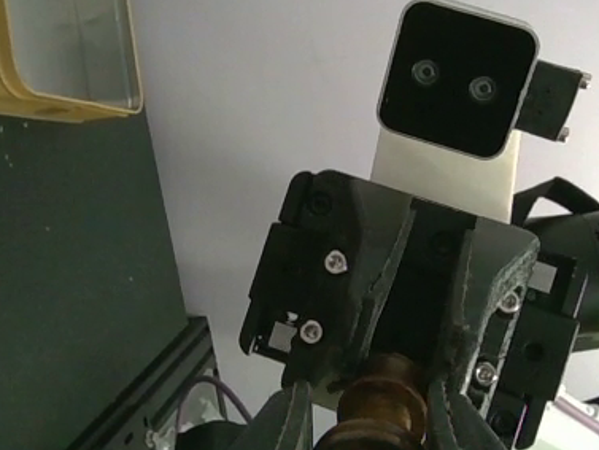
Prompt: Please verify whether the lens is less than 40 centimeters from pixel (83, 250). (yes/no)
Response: No

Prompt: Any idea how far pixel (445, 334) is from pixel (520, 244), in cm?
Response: 6.2 centimeters

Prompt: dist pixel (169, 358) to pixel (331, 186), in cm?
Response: 55.4 centimeters

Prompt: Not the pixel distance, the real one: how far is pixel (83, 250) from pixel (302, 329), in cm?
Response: 44.0 centimeters

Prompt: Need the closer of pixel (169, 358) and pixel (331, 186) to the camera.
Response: Pixel (331, 186)

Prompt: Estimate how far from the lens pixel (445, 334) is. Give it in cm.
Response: 11.6 centimeters

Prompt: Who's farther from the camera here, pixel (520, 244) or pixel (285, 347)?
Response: Pixel (285, 347)

